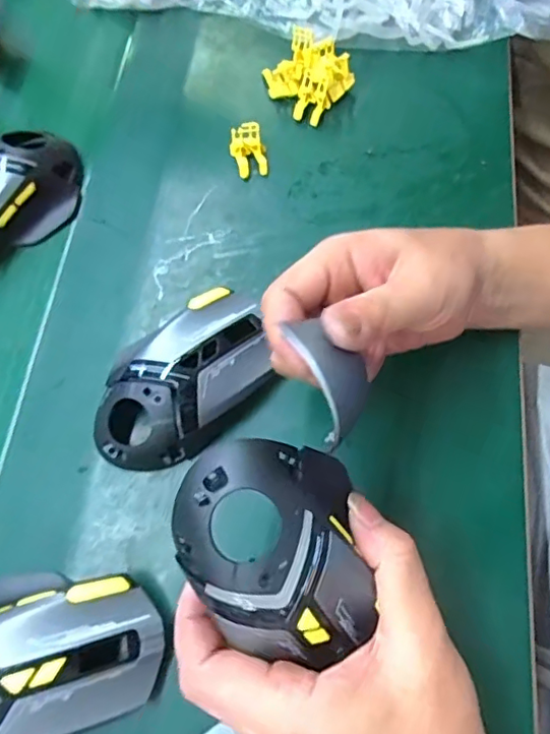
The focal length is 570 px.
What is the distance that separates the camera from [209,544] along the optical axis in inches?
9.06

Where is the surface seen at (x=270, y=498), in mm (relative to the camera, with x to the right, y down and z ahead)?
(0, 50, 232)

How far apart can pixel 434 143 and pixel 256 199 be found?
0.14 m

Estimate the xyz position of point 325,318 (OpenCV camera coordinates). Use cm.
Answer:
(2.2, -2.1, 23.3)

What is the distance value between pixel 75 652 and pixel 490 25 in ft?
1.61

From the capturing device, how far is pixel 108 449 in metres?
0.34

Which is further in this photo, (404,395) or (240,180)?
(240,180)

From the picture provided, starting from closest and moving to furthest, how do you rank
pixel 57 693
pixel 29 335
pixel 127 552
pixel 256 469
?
pixel 256 469 < pixel 57 693 < pixel 127 552 < pixel 29 335

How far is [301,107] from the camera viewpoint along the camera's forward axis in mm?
408

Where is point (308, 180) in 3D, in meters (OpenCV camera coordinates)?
(0.025, -0.135, 0.399)

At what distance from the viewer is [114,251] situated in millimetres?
389

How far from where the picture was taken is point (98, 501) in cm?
34.5

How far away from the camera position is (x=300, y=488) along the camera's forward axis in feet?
0.79

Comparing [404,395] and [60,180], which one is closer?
[404,395]

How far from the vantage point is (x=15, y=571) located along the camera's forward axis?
0.33 meters

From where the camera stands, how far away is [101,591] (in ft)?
1.01

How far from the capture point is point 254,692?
0.23 metres

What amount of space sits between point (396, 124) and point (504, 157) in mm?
84

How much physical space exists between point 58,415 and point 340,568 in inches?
7.87

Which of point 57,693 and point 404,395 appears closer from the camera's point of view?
point 57,693

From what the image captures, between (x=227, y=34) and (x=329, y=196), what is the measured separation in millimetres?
171

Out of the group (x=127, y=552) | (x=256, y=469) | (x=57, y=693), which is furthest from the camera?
(x=127, y=552)

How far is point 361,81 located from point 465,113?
8.4 centimetres
